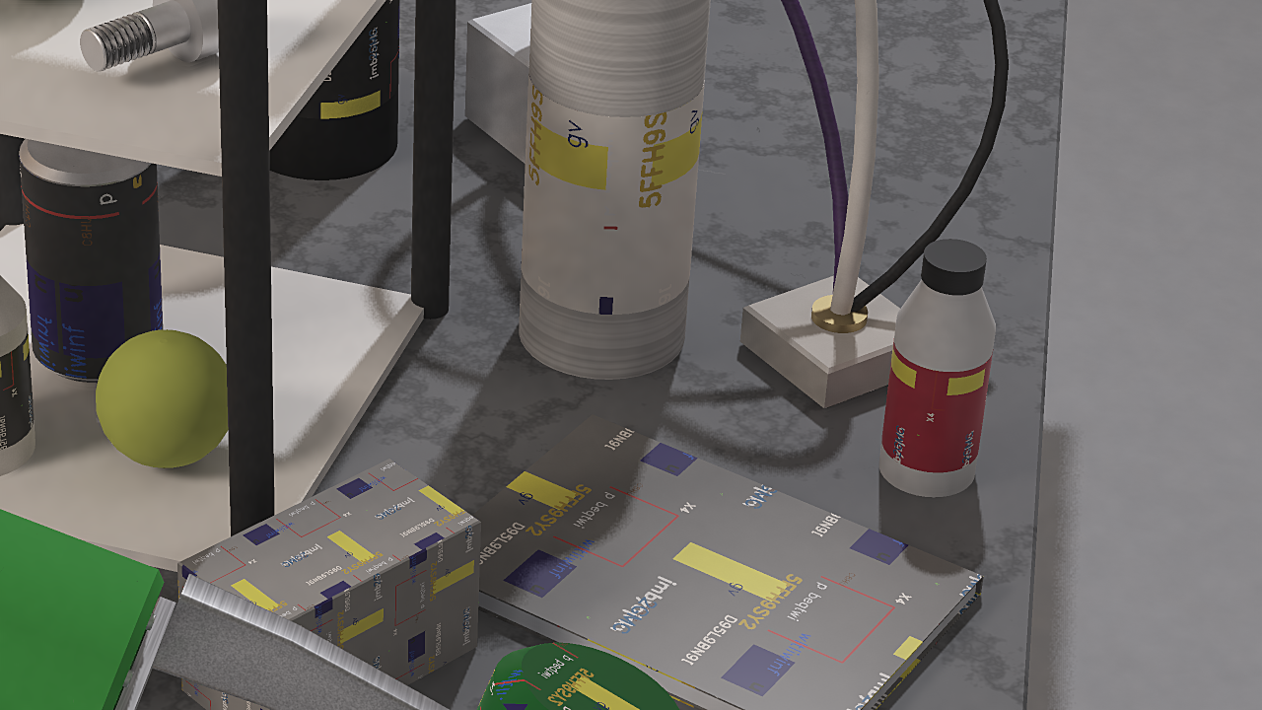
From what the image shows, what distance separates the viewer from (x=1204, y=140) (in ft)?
12.084

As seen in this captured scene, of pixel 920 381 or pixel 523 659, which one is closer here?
pixel 523 659

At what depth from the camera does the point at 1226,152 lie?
12.014 feet

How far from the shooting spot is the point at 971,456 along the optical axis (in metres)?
1.496

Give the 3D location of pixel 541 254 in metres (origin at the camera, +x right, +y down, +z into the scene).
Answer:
(-0.045, -0.051, 1.545)

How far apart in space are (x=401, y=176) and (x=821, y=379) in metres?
0.312

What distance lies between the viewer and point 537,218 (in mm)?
1537

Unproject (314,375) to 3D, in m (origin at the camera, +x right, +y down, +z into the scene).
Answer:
(-0.161, 0.010, 1.546)

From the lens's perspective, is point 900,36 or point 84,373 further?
point 900,36

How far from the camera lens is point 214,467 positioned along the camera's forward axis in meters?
1.476

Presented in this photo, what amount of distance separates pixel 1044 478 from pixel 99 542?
178.9 cm

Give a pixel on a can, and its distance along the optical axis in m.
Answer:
(89, 254), 1.484 m

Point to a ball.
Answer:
(164, 398)

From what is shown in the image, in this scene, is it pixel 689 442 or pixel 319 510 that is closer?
pixel 319 510

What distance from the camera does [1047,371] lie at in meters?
3.246

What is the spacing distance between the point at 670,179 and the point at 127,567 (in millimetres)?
687

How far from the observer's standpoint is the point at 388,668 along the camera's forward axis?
1.342m

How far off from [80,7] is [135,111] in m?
0.102

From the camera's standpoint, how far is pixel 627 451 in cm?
149.7
